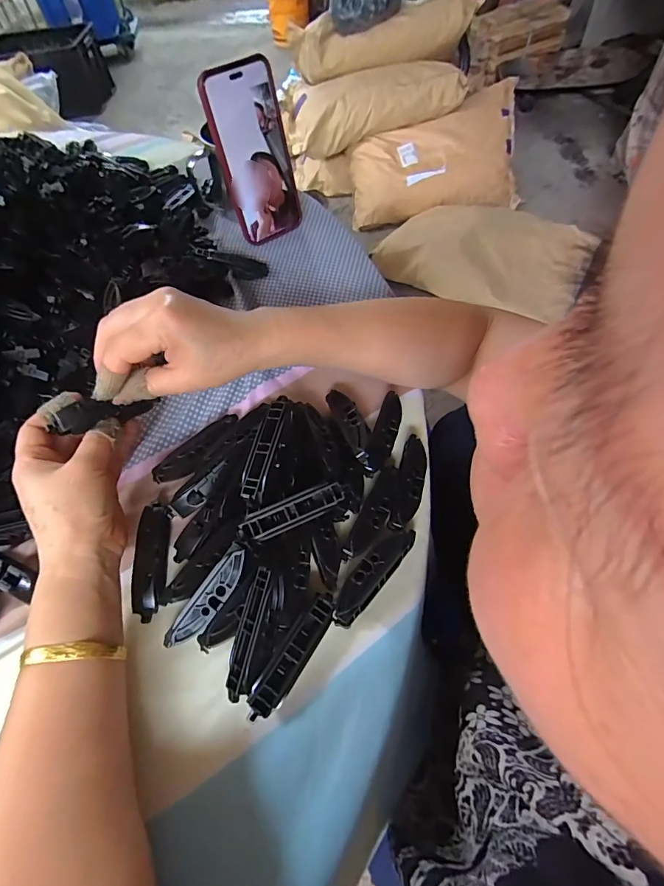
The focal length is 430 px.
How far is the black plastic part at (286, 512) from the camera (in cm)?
28.8
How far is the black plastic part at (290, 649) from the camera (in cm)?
26.4
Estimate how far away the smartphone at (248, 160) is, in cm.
44.9
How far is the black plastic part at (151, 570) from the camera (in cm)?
30.0
